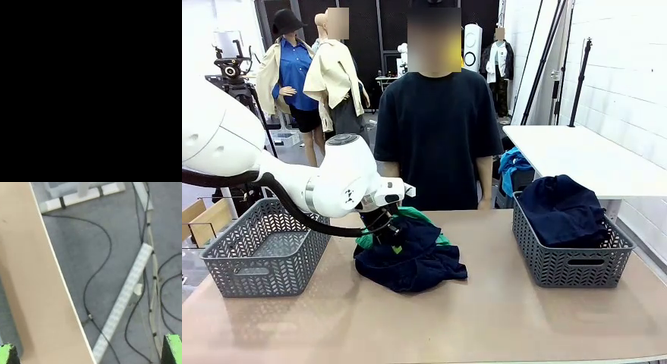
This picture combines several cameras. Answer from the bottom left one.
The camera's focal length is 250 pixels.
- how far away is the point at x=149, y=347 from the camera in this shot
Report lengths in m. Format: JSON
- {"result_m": 1.34}
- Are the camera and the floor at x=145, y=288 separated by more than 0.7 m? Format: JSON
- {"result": true}
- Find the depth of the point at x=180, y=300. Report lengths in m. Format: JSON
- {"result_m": 1.37}
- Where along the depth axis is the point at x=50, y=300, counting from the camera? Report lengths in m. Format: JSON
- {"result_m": 0.48}
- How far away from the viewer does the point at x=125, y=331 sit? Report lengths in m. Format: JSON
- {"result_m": 1.34}
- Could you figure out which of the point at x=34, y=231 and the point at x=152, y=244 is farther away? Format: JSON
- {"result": "point at x=152, y=244"}
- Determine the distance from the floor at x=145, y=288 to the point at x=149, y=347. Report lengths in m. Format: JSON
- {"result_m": 0.33}
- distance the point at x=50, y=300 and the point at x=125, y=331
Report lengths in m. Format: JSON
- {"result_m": 0.94}
